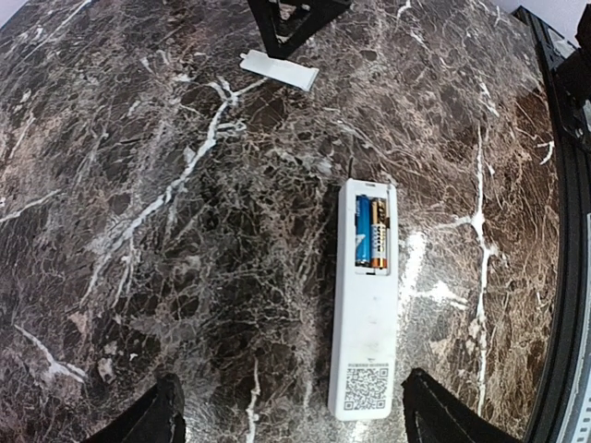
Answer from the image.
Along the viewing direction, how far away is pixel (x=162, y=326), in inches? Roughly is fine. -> 7 in
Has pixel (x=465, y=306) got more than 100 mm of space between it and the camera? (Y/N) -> Y
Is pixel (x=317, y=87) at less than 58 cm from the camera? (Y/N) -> Y
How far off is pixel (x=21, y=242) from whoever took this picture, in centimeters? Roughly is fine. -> 18 cm
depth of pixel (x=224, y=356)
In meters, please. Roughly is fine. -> 0.18 m
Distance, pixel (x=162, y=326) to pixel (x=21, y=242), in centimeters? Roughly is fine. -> 13 cm
